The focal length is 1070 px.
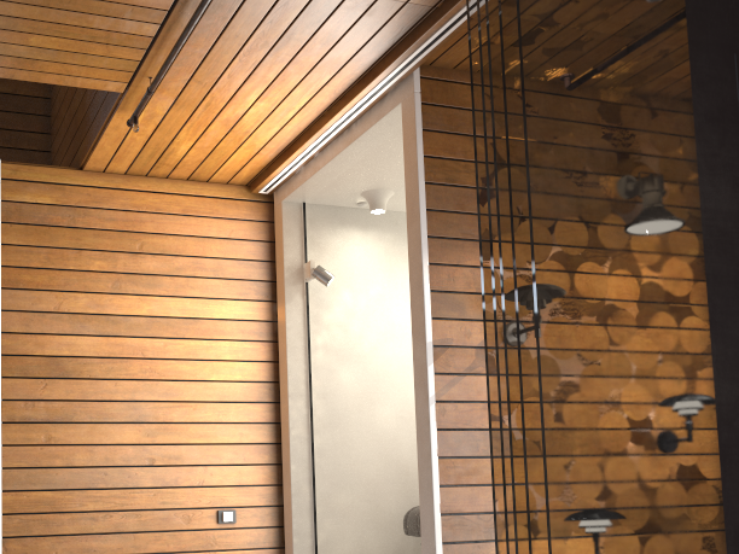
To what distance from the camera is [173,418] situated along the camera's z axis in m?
6.58

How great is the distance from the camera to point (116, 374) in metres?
6.49

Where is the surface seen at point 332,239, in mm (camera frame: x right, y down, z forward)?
(-244, -242, 7125)

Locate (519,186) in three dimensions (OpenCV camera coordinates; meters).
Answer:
(0.36, -0.21, 2.60)

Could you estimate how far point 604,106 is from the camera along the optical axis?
8.72 feet

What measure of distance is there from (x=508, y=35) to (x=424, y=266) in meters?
2.57

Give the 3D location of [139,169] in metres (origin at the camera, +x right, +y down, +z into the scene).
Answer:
(-1.43, -0.66, 6.74)

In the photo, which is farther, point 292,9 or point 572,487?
point 292,9

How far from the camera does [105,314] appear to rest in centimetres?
657

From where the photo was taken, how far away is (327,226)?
23.4ft

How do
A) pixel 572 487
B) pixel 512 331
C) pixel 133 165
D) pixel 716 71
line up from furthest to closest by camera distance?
pixel 133 165, pixel 716 71, pixel 512 331, pixel 572 487

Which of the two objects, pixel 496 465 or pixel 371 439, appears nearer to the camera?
pixel 496 465

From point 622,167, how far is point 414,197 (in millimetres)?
2699

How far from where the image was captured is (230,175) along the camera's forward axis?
6936 millimetres

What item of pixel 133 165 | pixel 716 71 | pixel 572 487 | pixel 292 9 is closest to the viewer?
pixel 572 487

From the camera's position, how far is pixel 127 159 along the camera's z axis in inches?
258

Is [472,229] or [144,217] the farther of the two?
[144,217]

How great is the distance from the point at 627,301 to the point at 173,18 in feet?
9.71

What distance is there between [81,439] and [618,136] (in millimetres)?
4526

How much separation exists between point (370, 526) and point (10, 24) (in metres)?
3.71

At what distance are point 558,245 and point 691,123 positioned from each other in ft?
1.78

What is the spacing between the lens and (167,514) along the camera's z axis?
642 cm

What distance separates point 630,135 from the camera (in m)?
2.68
